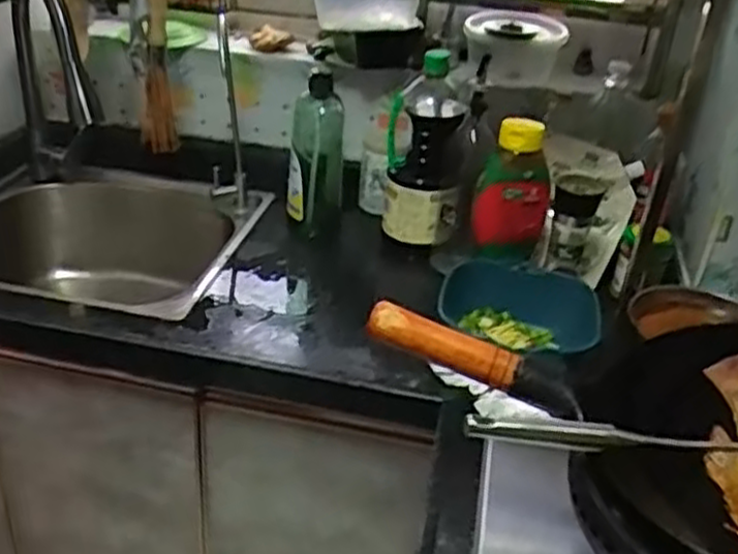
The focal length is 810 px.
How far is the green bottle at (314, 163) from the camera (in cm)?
118.6
